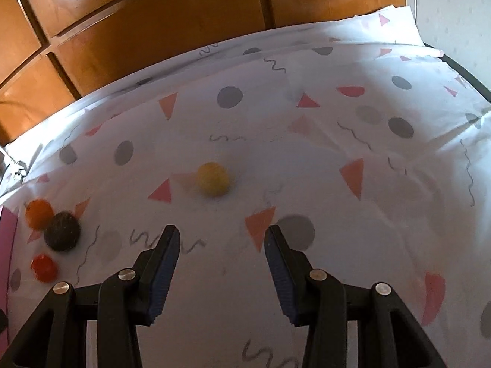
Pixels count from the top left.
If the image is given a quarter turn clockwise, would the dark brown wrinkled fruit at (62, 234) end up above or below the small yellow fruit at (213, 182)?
above
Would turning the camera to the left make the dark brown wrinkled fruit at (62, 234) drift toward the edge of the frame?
no
